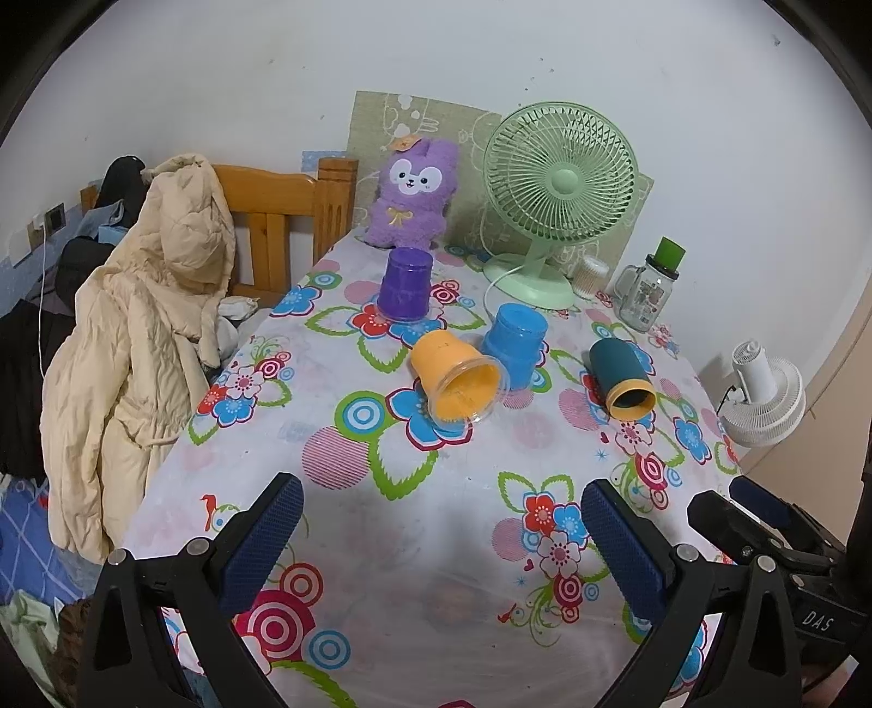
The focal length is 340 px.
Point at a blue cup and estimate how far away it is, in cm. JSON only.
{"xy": [516, 345], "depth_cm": 32.7}
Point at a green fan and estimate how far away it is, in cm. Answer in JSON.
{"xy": [554, 191], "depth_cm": 36.5}
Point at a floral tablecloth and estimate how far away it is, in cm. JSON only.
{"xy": [381, 506], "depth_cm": 24.0}
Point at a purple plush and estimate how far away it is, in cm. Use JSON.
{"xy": [412, 200], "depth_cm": 49.6}
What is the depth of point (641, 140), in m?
0.429
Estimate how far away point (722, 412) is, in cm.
66.0
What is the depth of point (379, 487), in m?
0.252
